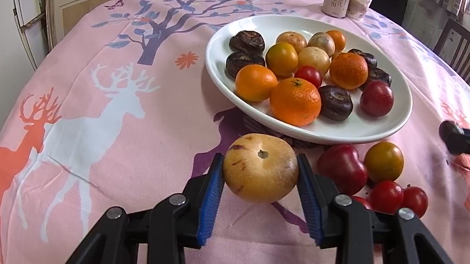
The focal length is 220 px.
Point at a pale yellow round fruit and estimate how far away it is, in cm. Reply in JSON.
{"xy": [261, 170], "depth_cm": 10.2}
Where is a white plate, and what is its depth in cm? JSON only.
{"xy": [333, 137], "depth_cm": 15.4}
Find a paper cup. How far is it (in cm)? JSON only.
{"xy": [361, 2], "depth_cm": 46.5}
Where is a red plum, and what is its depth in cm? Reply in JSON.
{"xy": [343, 168], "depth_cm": 13.9}
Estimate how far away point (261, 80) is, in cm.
19.4
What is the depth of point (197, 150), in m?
0.175
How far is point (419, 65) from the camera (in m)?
0.336
